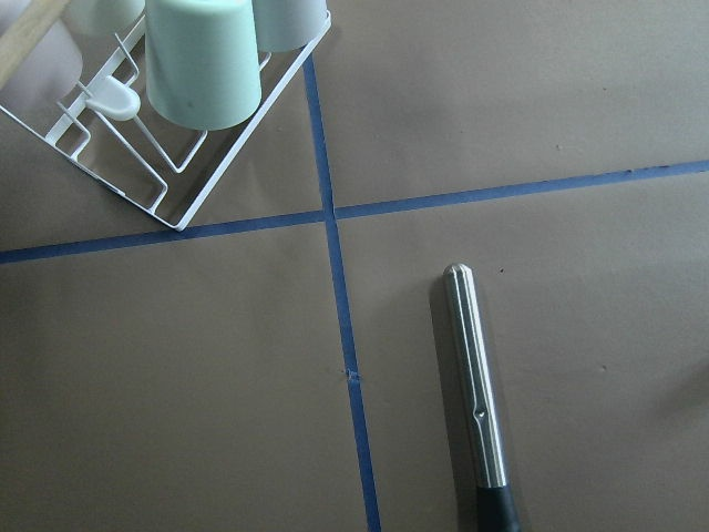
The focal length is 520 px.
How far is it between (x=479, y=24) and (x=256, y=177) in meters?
0.24

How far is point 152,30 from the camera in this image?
0.981ft

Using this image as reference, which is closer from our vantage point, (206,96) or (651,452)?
(206,96)

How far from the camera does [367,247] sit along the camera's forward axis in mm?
430

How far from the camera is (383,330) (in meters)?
0.42

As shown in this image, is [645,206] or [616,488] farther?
[645,206]

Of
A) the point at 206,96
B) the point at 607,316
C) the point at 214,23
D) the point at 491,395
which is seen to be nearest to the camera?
the point at 214,23

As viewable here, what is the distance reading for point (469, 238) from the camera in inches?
17.12

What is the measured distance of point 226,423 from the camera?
40.6 centimetres

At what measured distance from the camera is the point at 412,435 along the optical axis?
41.1 centimetres

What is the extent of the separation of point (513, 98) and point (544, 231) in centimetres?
12.1

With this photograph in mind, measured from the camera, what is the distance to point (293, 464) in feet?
1.32

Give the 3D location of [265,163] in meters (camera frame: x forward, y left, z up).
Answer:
(0.435, 0.076, 0.089)

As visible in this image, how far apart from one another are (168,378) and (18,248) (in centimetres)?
16.2

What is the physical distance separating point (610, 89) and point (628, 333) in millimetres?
216

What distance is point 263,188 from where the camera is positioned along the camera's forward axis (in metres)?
0.43

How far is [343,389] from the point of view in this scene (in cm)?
41.4

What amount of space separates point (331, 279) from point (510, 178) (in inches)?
6.94

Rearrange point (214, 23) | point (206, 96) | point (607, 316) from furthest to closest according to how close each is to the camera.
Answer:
point (607, 316) → point (206, 96) → point (214, 23)

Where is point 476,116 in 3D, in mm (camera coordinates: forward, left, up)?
(450, -106, 133)

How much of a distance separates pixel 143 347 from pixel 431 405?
9.24 inches

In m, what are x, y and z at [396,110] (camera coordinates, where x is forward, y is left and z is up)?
(0.447, -0.035, 0.138)

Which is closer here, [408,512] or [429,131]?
[408,512]
